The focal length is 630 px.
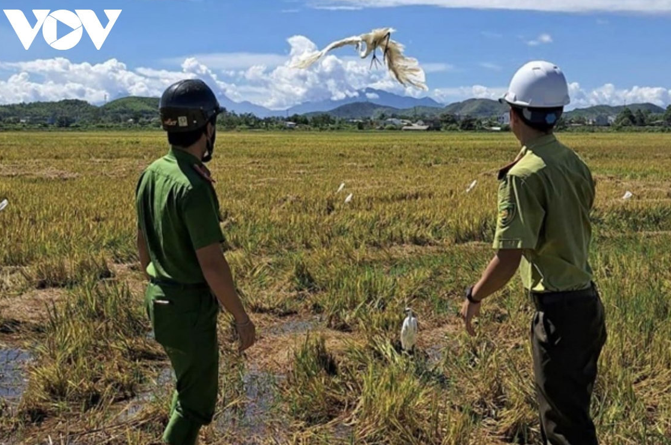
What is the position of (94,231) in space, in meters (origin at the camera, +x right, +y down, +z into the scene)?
(-3.15, 0.11, 8.28)

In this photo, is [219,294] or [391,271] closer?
[219,294]

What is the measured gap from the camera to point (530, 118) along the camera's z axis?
7.83 ft

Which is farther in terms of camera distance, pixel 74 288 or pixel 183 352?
pixel 74 288

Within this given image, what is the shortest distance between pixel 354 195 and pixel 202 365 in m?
10.3

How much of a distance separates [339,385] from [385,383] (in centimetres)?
41

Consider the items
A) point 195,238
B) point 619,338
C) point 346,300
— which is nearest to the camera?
point 195,238

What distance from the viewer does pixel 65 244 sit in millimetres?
7349

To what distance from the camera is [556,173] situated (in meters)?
2.31

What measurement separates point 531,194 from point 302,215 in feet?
25.4

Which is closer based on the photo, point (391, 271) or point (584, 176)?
point (584, 176)

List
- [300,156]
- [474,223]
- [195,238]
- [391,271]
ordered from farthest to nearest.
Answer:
1. [300,156]
2. [474,223]
3. [391,271]
4. [195,238]

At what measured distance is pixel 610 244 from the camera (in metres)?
8.20

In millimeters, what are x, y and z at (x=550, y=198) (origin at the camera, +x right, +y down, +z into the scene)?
(787, -89, 2305)

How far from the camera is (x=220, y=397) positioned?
3.64m

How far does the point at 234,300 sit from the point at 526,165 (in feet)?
3.93

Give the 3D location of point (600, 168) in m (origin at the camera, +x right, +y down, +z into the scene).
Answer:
(8.89, -1.82, 21.15)

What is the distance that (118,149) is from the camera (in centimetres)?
3038

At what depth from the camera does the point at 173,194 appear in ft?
7.70

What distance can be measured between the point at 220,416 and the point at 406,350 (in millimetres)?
1334

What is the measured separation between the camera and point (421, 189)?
1395 cm

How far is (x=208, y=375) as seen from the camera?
255cm

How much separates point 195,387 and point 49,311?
265cm
